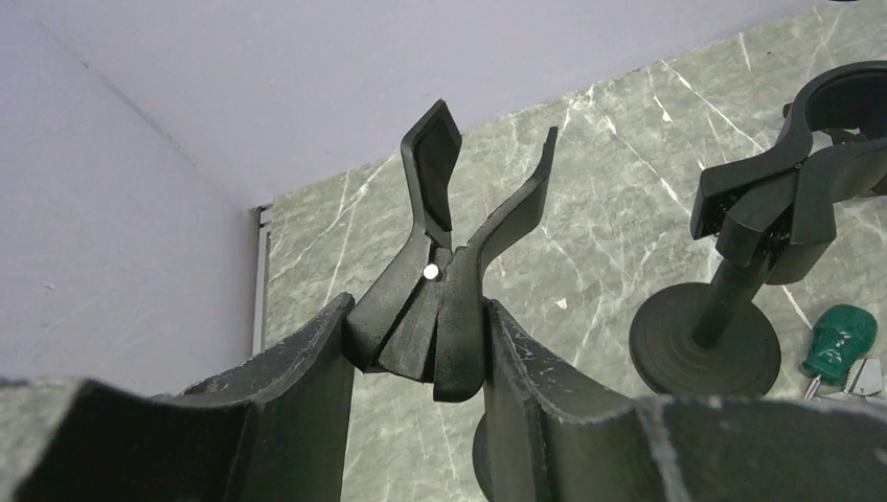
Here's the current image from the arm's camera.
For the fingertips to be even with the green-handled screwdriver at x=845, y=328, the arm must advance 86 millimeters.
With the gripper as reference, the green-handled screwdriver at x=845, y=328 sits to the right.
